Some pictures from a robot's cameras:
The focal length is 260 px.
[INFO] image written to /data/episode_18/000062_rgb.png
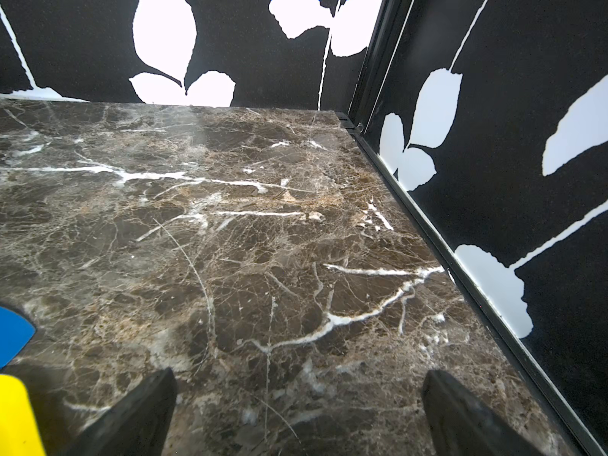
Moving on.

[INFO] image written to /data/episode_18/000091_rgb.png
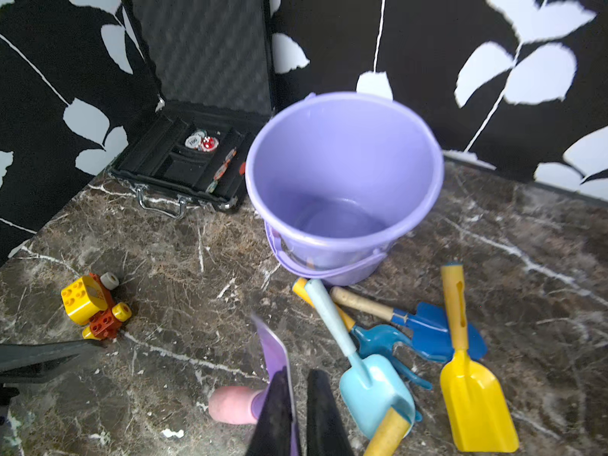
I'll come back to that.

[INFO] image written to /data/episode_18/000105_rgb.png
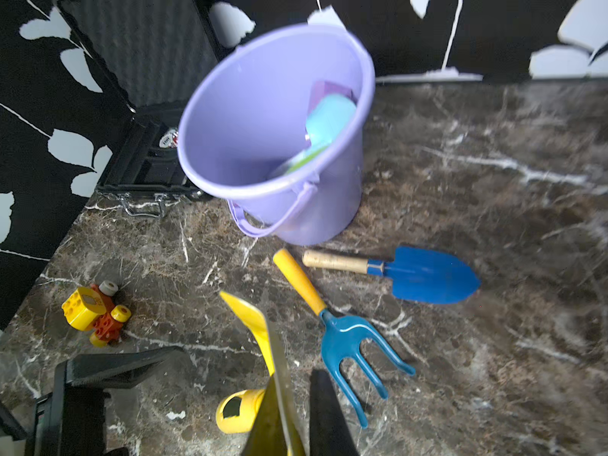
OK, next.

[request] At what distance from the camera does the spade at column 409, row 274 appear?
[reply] That's 0.32 metres.
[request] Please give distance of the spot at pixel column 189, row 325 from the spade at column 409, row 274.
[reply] Roughly 0.32 metres.
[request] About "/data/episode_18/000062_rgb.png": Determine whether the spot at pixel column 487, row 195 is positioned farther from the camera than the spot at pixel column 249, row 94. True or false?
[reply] False
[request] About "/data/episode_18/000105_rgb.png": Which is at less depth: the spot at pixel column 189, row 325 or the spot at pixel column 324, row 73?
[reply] the spot at pixel column 324, row 73
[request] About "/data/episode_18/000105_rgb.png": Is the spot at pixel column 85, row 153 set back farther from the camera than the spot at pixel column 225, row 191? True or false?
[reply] True
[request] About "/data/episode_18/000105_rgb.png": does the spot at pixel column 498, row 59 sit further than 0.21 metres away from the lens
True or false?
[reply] True
